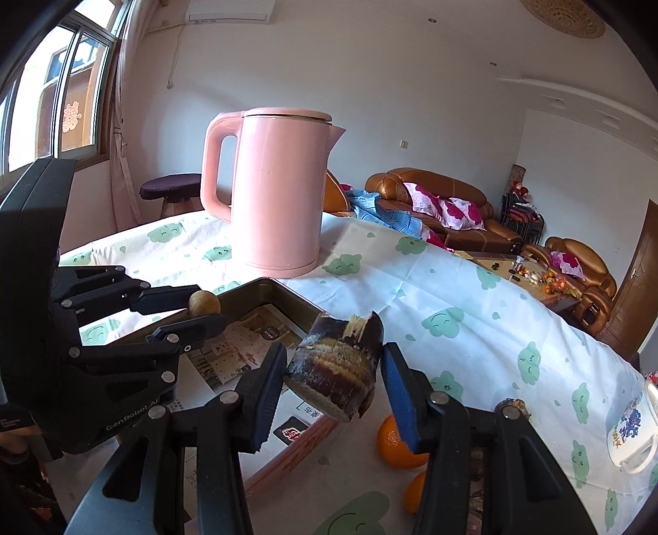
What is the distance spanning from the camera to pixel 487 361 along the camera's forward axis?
10.23 inches

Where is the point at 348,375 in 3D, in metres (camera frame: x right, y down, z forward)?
(0.006, 0.037, 0.096)

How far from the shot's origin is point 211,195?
1.110ft

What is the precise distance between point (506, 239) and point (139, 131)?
423.6 cm

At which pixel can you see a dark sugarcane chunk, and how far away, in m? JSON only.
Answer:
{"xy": [335, 368], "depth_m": 0.096}

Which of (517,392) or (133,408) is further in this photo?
(517,392)

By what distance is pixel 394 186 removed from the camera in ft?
7.70

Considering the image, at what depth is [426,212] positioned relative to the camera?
7.115 ft

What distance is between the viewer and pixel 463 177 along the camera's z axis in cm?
300.6

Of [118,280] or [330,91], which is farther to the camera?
[330,91]

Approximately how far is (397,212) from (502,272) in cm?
83.6

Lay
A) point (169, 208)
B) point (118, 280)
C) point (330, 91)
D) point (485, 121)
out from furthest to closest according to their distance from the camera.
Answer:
1. point (485, 121)
2. point (330, 91)
3. point (169, 208)
4. point (118, 280)

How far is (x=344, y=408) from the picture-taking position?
0.09 m

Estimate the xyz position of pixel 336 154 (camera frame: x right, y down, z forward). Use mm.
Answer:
(42, -1317, 2356)

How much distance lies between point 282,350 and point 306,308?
0.435 feet

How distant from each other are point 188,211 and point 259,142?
71.04 inches

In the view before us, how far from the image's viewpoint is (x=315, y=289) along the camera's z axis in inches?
13.32

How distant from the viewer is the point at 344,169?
2.47 metres
